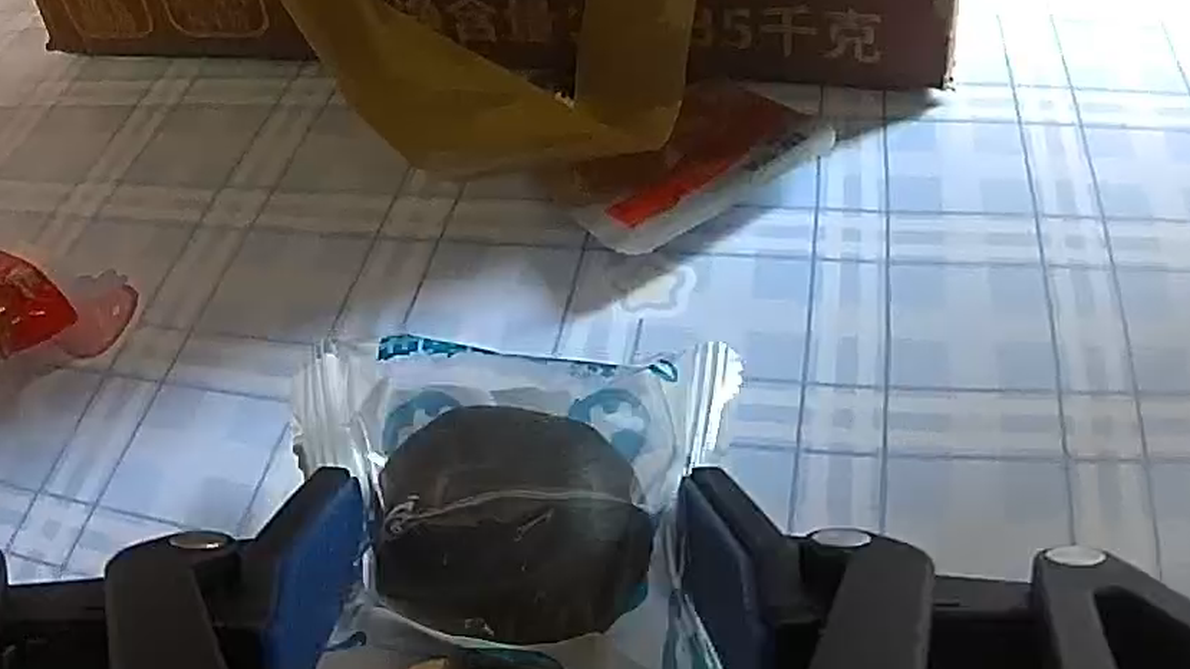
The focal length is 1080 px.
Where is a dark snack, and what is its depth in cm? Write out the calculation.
Location: (510, 527)
Endpoints: (381, 508), (652, 544)
Size in the image = sqrt((652 - 381)**2 + (544 - 508)**2) = 273 px
True size ~ 3.5 cm
Depth = focal length * true size / size in the image = 1080 * 3.5 / 273 = 13.8 cm
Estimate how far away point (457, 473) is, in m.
0.13
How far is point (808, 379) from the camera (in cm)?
20.2
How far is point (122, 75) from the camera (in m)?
0.34
